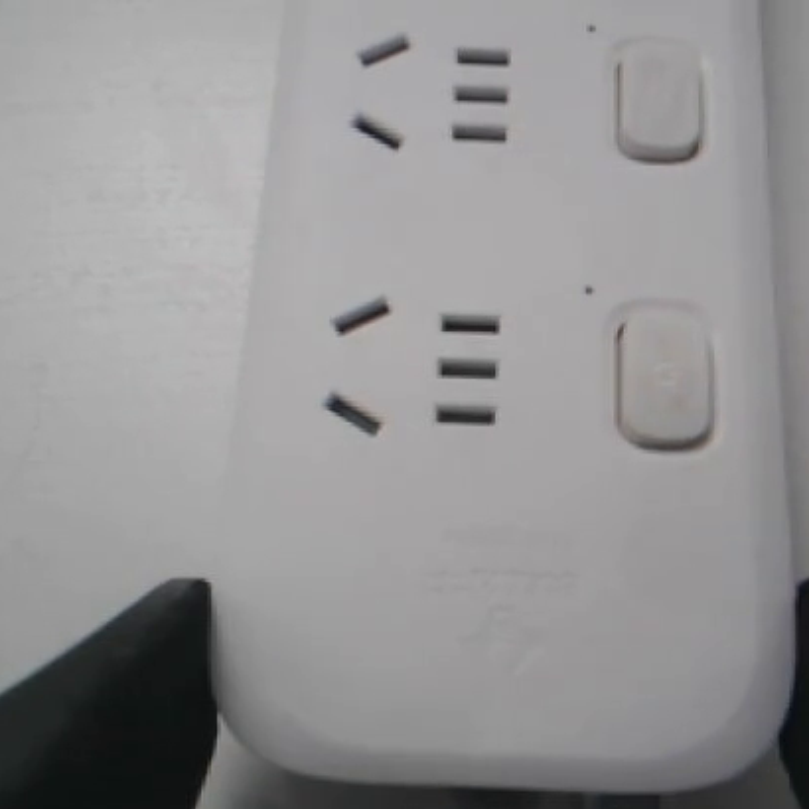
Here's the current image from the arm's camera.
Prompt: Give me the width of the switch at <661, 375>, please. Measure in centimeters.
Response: 1.2 cm

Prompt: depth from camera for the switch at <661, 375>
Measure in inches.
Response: 4.8 in

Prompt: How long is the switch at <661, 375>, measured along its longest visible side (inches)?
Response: 0.7 in

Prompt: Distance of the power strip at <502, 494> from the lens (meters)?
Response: 0.116 m

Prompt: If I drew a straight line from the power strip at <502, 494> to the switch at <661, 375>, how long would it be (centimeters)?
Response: 2.5 cm

